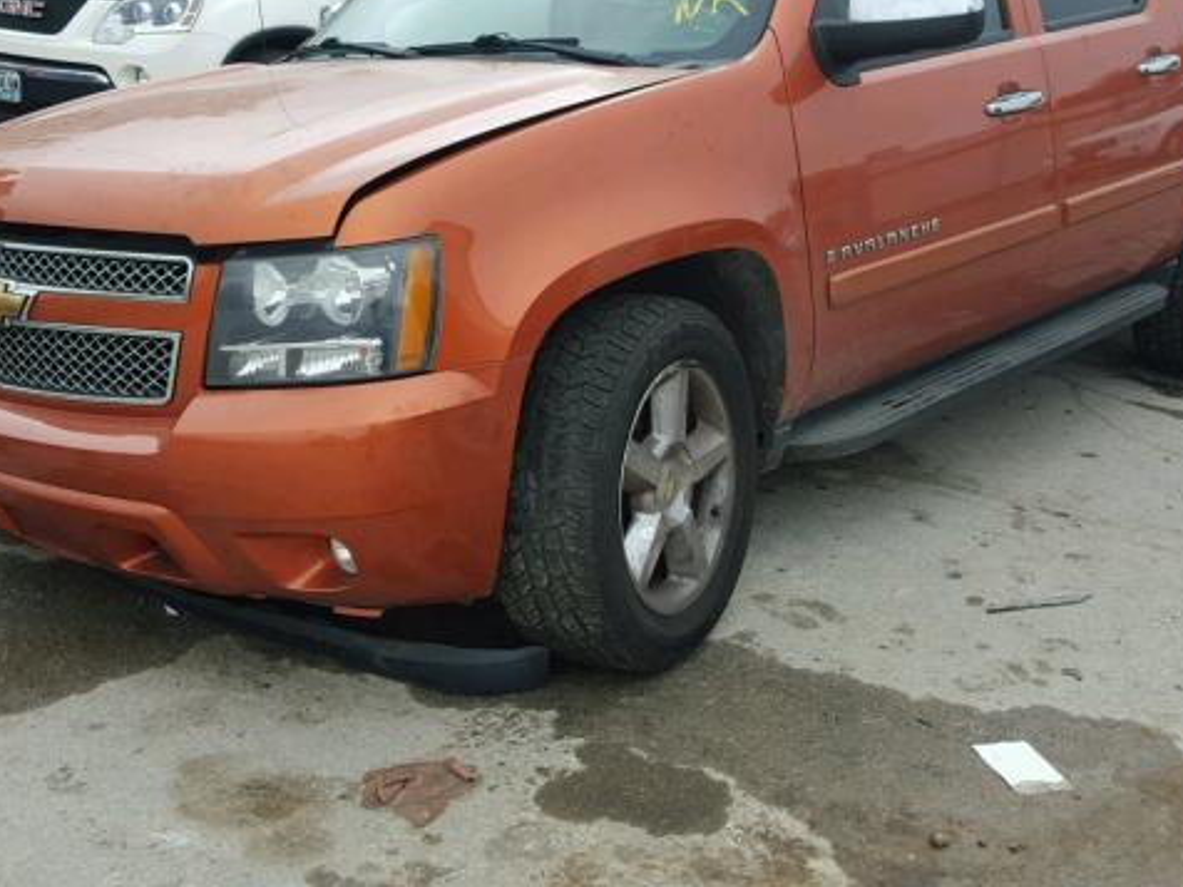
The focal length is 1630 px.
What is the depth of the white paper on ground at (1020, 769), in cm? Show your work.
Edge pixels: (973, 746), (1069, 786)
Actual size ≈ 20.3 cm
Size in the image = sqrt((1069 - 973)^2 + (786 - 746)^2) = 104 px
Distance from the camera = focal length * actual size / size in the image = 1630 * 20.3 / 104 = 318.2 cm
